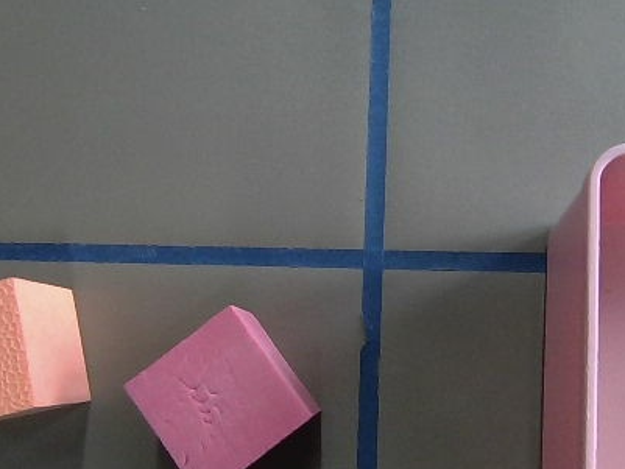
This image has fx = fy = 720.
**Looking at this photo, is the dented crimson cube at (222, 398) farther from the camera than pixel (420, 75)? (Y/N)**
N

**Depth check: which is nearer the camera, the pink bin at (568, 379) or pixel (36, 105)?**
The pink bin at (568, 379) is nearer.

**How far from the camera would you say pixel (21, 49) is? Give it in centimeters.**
Its depth is about 40.7 centimeters.

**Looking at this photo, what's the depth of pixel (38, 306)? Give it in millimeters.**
The depth is 341 millimeters.

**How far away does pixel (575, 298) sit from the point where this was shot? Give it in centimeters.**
28.2 centimeters from the camera.

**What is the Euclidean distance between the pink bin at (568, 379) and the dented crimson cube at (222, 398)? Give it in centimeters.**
Approximately 14.6 centimeters.

